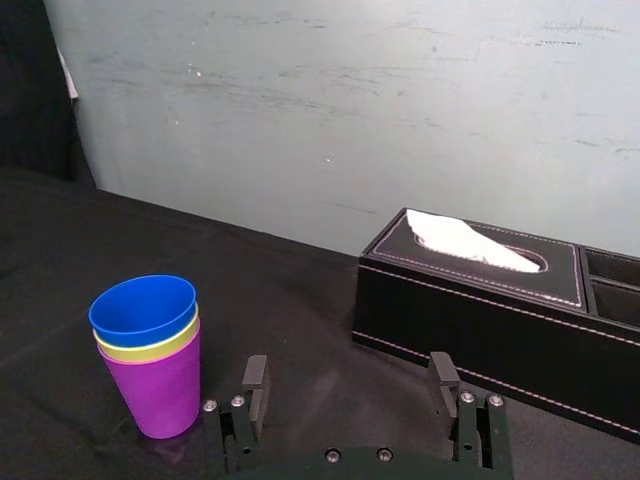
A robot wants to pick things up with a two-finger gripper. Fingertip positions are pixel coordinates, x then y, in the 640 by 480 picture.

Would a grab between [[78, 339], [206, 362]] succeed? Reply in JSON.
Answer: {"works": true}

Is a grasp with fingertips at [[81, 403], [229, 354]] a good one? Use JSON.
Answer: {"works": false, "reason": "slips"}

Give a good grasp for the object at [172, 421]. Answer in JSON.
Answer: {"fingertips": [[80, 355], [214, 319]]}

